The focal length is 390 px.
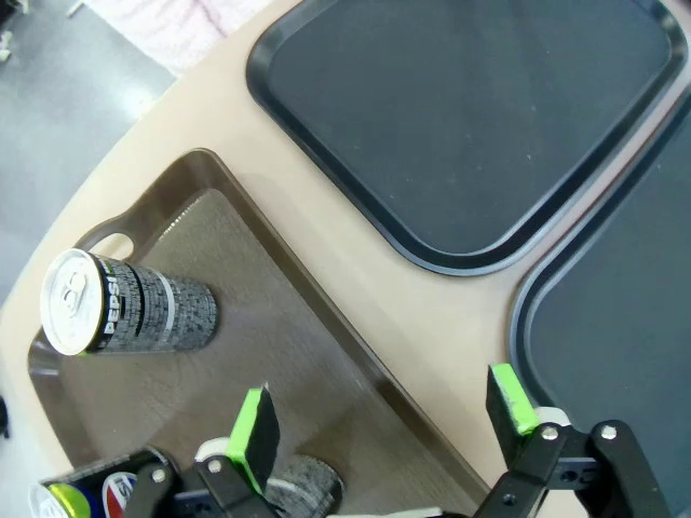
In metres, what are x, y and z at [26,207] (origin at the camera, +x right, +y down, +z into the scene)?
(-1.351, -0.295, 1.187)

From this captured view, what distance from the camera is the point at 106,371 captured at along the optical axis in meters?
0.28

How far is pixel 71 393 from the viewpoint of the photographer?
0.936ft

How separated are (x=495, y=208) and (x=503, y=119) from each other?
66 mm

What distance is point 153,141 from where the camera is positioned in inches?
11.52

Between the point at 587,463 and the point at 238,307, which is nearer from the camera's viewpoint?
the point at 587,463

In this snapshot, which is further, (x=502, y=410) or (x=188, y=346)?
(x=188, y=346)

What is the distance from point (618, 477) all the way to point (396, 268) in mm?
188

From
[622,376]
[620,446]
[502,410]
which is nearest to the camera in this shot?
[620,446]

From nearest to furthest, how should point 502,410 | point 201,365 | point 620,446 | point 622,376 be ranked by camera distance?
point 620,446 < point 502,410 < point 622,376 < point 201,365

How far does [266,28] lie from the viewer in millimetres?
284

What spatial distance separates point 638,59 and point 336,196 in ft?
0.92

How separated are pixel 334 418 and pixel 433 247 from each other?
127 millimetres

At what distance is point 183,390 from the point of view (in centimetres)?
26.2

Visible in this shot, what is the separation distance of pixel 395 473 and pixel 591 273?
182 mm

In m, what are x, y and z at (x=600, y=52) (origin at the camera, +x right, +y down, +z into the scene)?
(0.198, -0.182, 0.230)

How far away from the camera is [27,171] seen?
3.972ft

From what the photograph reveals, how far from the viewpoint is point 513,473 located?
0.08 metres

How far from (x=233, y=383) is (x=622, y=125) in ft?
1.11

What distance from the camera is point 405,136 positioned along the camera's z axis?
251 millimetres

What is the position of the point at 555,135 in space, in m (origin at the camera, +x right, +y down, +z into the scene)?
(0.140, -0.099, 0.232)

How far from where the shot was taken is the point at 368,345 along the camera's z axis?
244mm

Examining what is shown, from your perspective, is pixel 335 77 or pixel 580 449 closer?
pixel 580 449
